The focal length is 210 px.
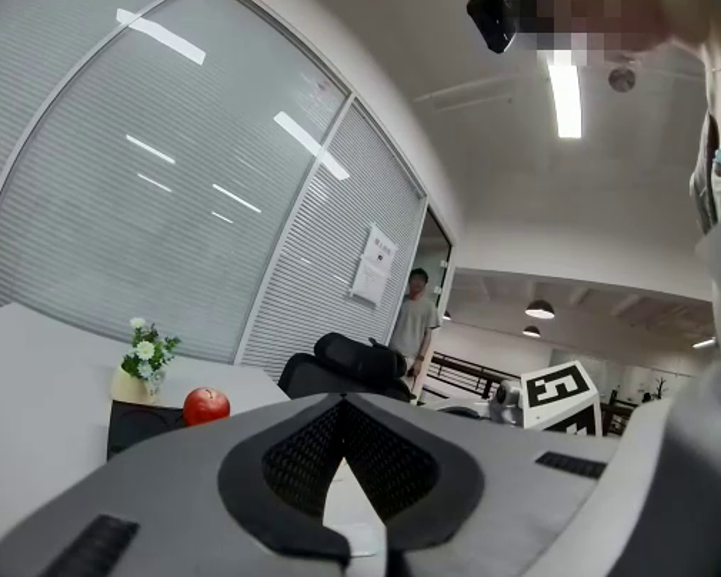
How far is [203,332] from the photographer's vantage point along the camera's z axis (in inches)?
28.46

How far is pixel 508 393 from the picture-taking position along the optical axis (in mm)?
177

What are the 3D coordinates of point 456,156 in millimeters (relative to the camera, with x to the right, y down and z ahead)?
(1252, -1688, 2408)

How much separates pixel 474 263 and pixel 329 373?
241.2cm

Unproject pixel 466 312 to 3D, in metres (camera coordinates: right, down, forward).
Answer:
(2.519, 0.562, 4.882)

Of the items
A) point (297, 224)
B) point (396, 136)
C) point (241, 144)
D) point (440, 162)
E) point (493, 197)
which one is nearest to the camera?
point (241, 144)

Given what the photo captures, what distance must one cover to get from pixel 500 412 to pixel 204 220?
0.959 m

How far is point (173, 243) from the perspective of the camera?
0.606 metres

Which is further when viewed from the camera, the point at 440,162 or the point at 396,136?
the point at 440,162

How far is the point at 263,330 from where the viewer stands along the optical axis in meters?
0.923

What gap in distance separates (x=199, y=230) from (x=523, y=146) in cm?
326.2

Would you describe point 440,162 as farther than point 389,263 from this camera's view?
Yes

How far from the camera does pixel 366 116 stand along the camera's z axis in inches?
48.06

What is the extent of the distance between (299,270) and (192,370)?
0.642 m

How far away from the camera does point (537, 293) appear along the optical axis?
364.7cm

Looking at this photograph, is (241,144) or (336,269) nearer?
(241,144)

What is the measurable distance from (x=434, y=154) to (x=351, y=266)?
1.652m

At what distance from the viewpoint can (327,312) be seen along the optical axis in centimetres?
121.2

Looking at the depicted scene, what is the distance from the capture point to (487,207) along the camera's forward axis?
270.0 centimetres

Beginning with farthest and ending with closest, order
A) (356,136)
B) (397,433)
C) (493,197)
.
(493,197)
(356,136)
(397,433)

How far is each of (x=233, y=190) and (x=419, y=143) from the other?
174.3cm

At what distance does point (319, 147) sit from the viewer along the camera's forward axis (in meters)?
1.006

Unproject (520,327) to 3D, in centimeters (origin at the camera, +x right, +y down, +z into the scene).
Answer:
(363.5, 89.1, 429.0)
